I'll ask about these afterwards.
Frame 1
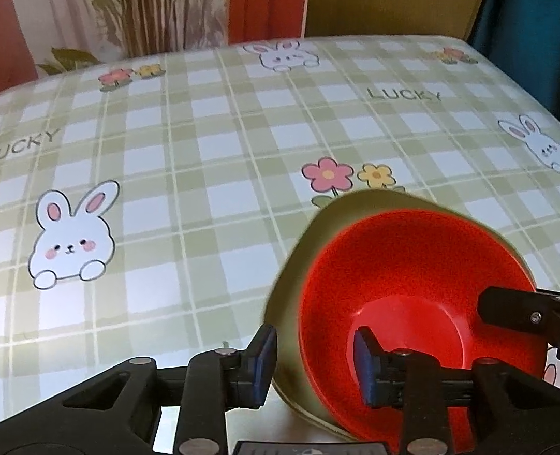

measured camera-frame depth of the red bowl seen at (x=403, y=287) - 18.1 cm
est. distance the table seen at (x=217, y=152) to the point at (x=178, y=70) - 16.5 cm
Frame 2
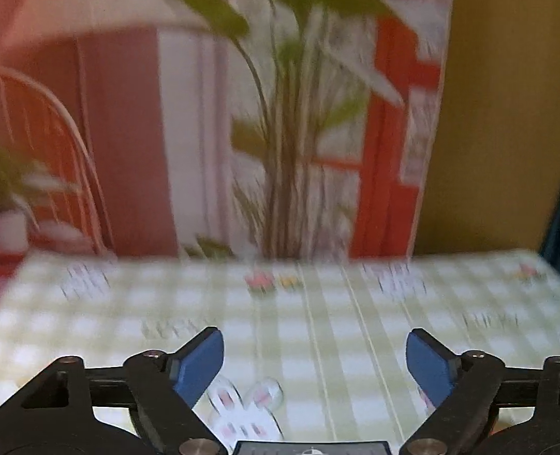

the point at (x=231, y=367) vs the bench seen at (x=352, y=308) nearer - the point at (x=231, y=367)
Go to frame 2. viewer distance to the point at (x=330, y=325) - 44.8 cm
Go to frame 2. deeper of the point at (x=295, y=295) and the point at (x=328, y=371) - the point at (x=295, y=295)
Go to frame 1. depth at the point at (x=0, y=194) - 25.5 cm
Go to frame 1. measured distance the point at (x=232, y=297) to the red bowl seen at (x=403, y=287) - 9.0 cm
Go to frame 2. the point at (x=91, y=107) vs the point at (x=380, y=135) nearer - the point at (x=91, y=107)
